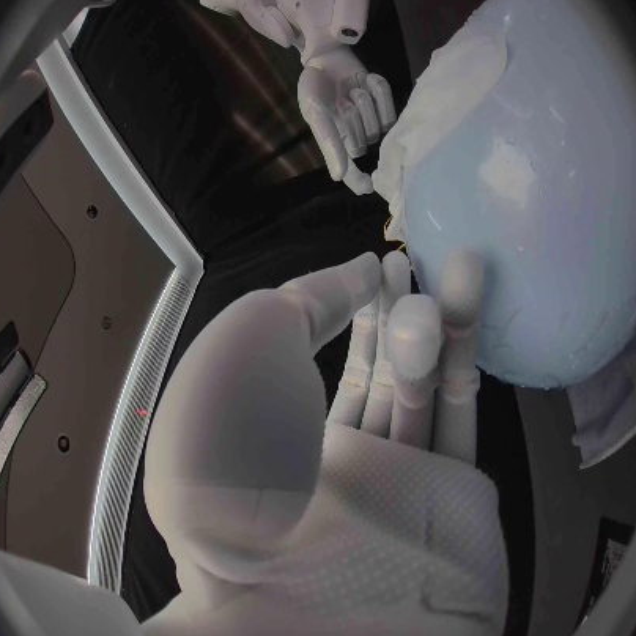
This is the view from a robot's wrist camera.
For the surface at [287, 137] and the surface at [258, 244], which is farther from the camera?
the surface at [258, 244]

For the surface at [236, 227] and the surface at [339, 361], which is farther from the camera?
the surface at [236, 227]

What's the 3D distance the surface at [158, 392] to the surface at [236, 227] (metres)?
~1.04 meters

